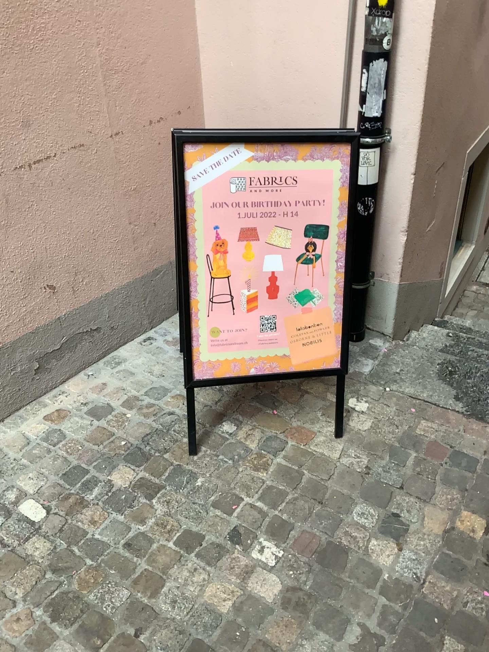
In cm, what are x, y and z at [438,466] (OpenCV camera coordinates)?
(73, 55, 204)

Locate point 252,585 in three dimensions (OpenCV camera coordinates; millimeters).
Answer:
(26, 781, 1587)

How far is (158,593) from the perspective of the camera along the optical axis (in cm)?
156

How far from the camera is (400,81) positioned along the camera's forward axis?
2107mm

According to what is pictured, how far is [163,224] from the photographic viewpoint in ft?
8.55

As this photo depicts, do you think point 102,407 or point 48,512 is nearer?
point 48,512

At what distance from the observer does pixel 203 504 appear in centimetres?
185

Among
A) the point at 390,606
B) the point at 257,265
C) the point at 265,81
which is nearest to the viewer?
the point at 390,606

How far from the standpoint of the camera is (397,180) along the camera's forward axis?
2320 millimetres

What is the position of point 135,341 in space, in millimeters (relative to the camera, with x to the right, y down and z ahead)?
(-540, 111, 2697)

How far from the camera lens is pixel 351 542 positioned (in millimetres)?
1729

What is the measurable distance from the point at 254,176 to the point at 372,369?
3.96 feet

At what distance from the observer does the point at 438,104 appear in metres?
2.75

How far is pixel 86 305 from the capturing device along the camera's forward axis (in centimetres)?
238

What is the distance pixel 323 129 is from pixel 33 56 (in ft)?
3.35

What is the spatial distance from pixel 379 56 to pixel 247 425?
1508mm

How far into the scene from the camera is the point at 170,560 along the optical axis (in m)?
1.65

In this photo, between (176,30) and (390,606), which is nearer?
(390,606)

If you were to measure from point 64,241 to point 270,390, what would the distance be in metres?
1.08

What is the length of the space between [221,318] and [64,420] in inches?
31.6

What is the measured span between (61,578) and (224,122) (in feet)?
6.78

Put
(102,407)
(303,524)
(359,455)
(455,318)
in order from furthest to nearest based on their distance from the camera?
(455,318) > (102,407) > (359,455) > (303,524)
